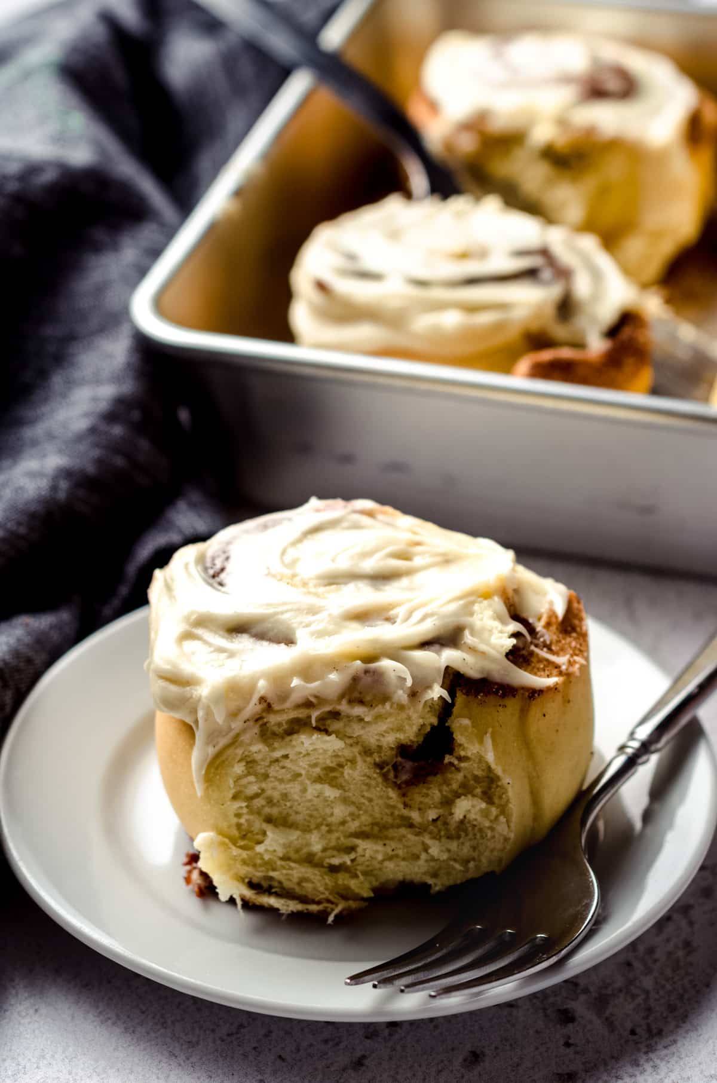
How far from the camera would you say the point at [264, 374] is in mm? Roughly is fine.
Roughly 493 mm from the viewpoint.
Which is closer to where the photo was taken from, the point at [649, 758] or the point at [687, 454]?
The point at [649, 758].
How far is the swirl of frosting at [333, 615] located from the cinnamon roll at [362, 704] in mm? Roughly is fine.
Estimated: 20 mm.
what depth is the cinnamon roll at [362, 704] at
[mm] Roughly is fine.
365 mm or so.
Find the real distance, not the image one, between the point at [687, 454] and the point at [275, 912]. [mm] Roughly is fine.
Just about 164 mm.
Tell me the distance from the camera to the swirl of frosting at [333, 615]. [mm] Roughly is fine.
Close to 371 mm.
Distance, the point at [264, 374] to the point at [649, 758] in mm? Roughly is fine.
161 mm or so.
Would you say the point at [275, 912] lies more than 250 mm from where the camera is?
yes
